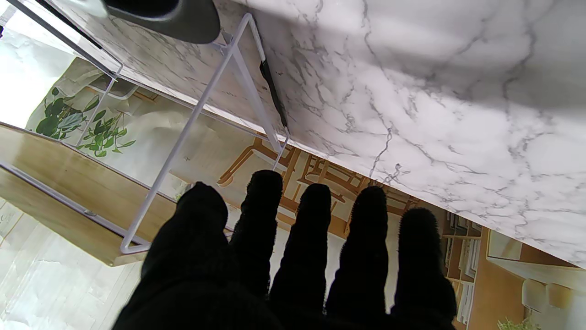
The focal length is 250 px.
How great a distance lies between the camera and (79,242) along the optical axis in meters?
0.15

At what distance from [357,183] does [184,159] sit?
52.4 cm

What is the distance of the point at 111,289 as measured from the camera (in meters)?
0.62

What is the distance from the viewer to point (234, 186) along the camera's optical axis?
2.441 ft

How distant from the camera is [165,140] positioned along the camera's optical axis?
2.503 feet

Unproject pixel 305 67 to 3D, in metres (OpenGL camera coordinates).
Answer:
(0.015, 0.088, -0.203)

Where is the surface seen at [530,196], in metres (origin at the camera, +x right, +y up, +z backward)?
(0.231, -0.020, -0.235)

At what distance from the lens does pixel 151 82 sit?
49.4 cm

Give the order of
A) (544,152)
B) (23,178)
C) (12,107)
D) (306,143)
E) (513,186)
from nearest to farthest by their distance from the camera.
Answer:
(544,152)
(23,178)
(513,186)
(306,143)
(12,107)

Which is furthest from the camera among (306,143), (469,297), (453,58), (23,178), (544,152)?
(469,297)

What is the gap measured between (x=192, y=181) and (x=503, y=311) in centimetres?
90.2

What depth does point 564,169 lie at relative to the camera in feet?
0.57

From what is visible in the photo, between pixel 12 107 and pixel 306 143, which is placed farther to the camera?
pixel 12 107

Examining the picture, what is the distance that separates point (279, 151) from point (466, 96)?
0.28 metres

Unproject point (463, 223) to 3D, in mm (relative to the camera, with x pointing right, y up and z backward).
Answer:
(487, -133, -690)

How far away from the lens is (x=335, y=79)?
0.654 feet

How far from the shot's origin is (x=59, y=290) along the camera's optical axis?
2.075 ft

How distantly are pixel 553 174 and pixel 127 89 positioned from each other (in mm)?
996

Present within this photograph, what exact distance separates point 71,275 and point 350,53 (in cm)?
83.7

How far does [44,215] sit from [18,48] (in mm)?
2427

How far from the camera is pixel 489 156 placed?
0.666 feet

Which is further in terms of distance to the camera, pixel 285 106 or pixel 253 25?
pixel 285 106

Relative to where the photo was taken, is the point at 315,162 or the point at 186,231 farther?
the point at 315,162
